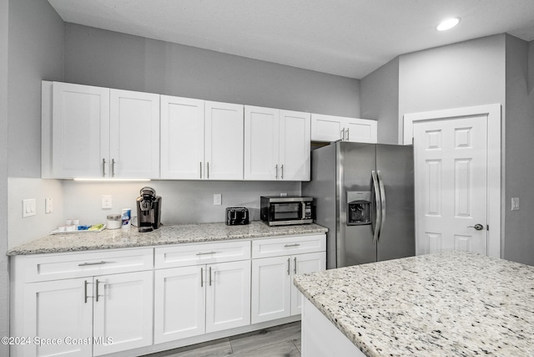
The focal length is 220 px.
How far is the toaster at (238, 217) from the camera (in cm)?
247.7
